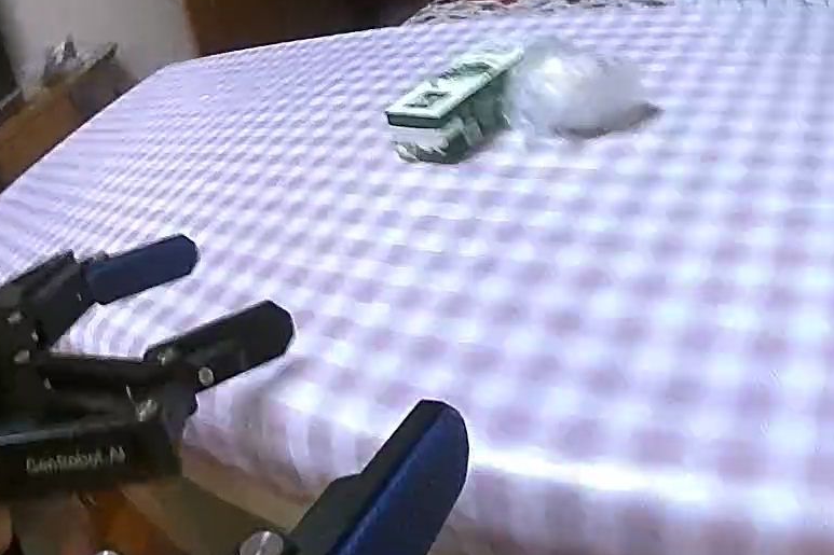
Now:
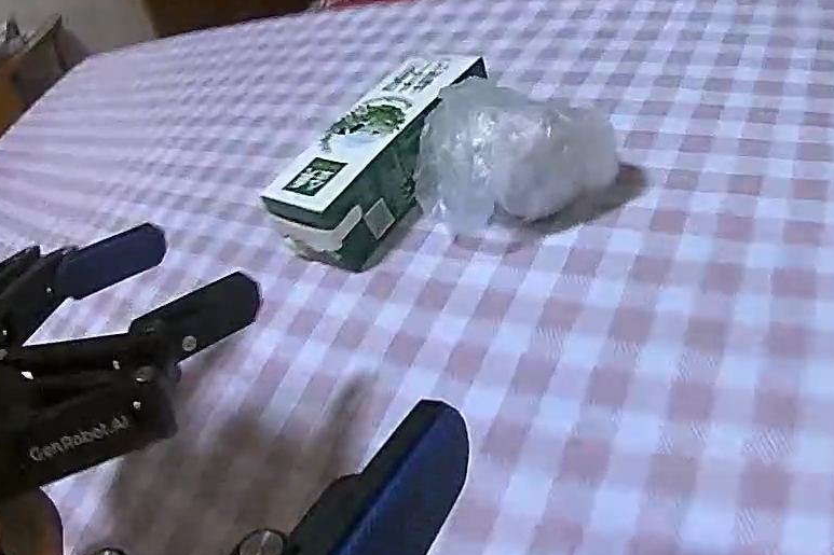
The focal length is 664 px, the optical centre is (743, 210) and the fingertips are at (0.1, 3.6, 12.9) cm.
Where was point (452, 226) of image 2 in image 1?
[525, 138]
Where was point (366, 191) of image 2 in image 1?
[464, 112]
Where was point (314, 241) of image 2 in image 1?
[422, 142]
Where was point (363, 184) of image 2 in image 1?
[462, 108]
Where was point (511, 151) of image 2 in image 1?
[574, 81]
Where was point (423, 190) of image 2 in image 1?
[507, 110]
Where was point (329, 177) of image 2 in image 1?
[435, 100]
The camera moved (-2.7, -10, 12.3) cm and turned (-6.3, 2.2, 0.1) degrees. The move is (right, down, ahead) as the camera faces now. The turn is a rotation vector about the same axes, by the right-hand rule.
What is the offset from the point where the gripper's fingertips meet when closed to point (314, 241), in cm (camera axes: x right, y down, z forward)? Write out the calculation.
Match in image 1: (422, 142)
Lens distortion: too large to triangulate
Estimated depth ~ 25.2 cm
Right of the camera ~ -19.2 cm
Down from the camera ~ 1.4 cm
From the fingertips = (right, down, depth) - fingertips = (-19.2, 1.4, 25.2) - (0.1, 3.6, 12.9) = (-19.3, -2.2, 12.3) cm
If I closed now, would that point be between the fingertips? no
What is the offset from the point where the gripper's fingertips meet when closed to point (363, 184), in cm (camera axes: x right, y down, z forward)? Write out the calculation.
Match in image 1: (462, 108)
Lens distortion: too large to triangulate
Estimated depth ~ 26.1 cm
Right of the camera ~ -17.0 cm
Down from the camera ~ -1.2 cm
From the fingertips = (right, down, depth) - fingertips = (-17.0, -1.2, 26.1) - (0.1, 3.6, 12.9) = (-17.1, -4.8, 13.2) cm
If I closed now, would that point be between the fingertips? no
